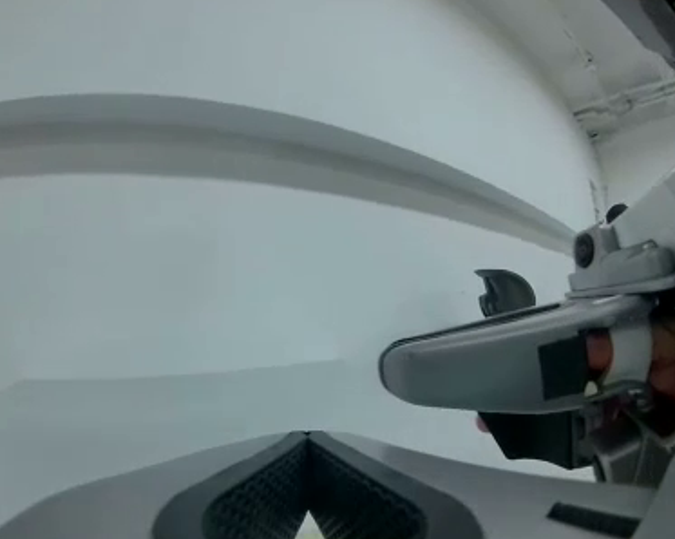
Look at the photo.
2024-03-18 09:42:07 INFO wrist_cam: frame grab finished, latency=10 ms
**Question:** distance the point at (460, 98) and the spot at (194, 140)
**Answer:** 121.0cm

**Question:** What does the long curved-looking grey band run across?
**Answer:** The grey band runs across the large white surface.

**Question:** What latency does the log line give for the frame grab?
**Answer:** 10 ms

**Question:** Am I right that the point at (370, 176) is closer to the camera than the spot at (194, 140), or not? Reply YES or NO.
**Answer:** NO

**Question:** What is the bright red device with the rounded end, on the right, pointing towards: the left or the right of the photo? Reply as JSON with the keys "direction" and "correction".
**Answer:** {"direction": "left", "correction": "The device with the rounded end is grey, not bright red."}

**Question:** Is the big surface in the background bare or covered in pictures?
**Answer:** Bare

